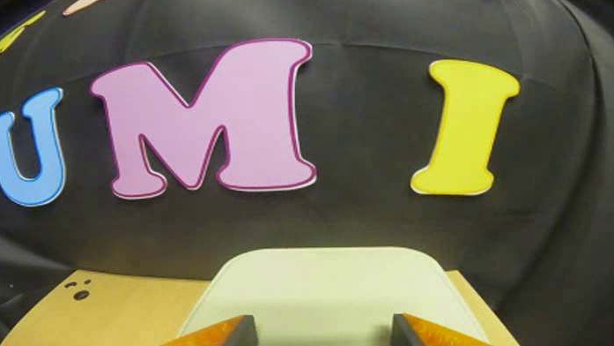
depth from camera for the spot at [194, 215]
18.6 inches from the camera.

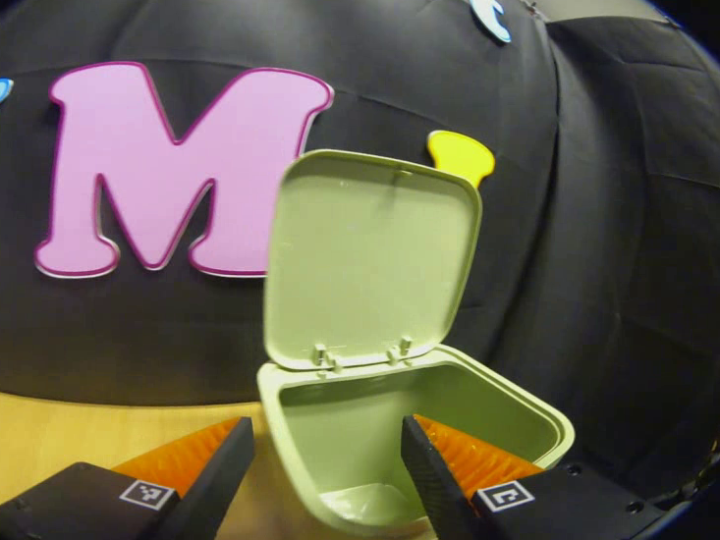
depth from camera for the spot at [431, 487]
3.6 inches from the camera.

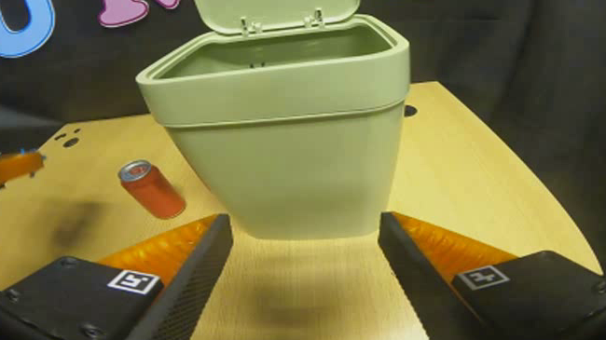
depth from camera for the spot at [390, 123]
8.6 inches from the camera.

